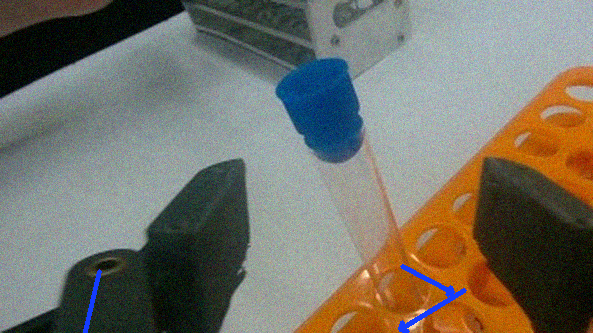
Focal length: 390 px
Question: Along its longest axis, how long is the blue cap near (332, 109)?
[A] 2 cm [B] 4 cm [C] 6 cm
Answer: A

